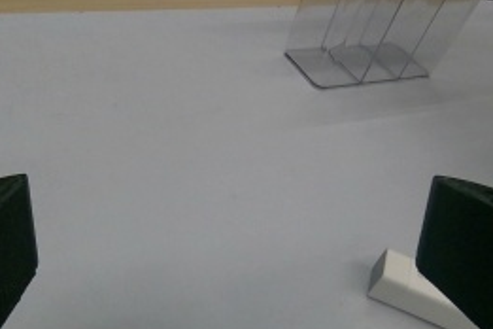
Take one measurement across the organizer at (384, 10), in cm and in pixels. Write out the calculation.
Real size ≈ 13.5 cm
Edges: (293, 24), (461, 24)
Size in the image = 461 - 293 = 168 px
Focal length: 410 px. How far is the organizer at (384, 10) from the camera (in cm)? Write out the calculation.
Depth = focal length × real size / size in the image = 410 × 13.5 / 168 = 32.9 cm
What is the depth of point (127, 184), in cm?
23.3
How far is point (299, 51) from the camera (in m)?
0.35
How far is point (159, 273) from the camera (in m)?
0.20
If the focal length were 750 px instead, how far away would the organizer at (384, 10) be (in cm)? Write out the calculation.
Depth = focal length × real size / size in the image = 750 × 13.5 / 168 = 60.3 cm
